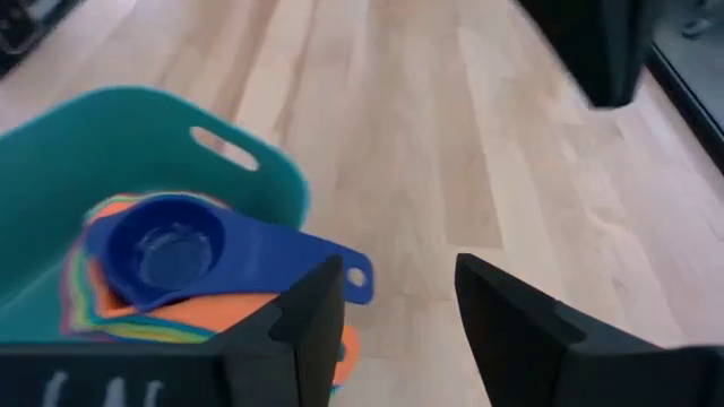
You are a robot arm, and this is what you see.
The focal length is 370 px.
### Of pixel [594, 32] and the blue cup at [160, 249], which is a longer way from the camera?
I think the blue cup at [160, 249].

### How far off is pixel [673, 138] from whoever took this picture, in meters?
Close to 0.437 meters.

### Estimate the camera's range to pixel [104, 228]. Give it in meters.
Maybe 0.162 meters.

### Work out how far pixel [130, 226] is from the camera's viewpoint. Give it in meters.
Somewhere near 0.170 meters.

### I'd like to know which is nearer the camera: pixel [394, 235] or pixel [589, 76].
Pixel [589, 76] is in front.

